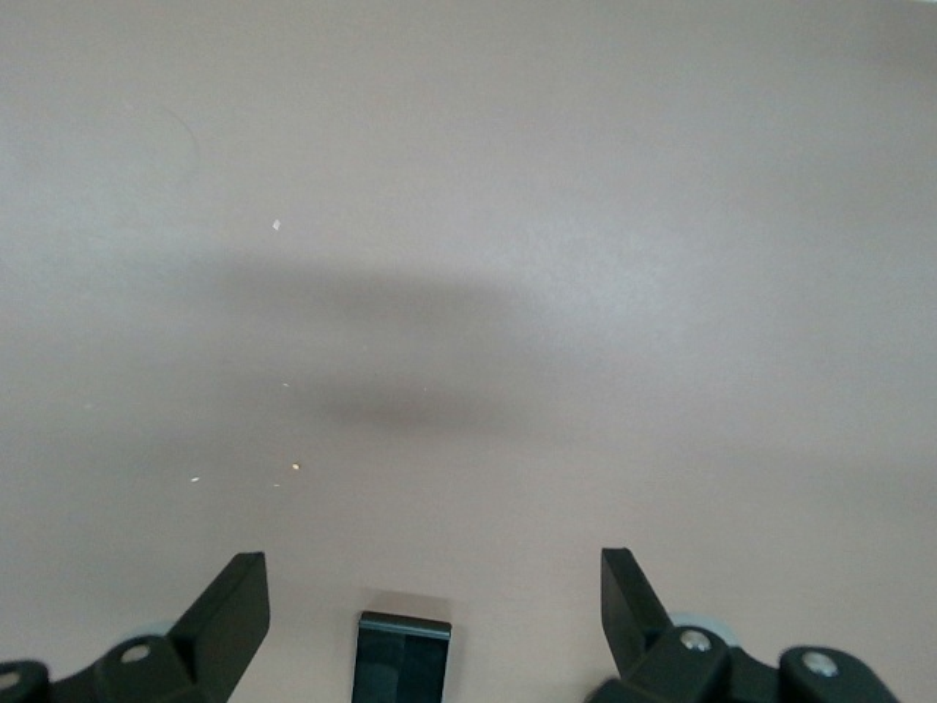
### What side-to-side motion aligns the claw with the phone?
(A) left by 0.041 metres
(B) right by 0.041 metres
(A) left by 0.041 metres

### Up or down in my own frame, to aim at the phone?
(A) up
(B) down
(B) down

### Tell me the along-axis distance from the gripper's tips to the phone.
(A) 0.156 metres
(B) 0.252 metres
(B) 0.252 metres

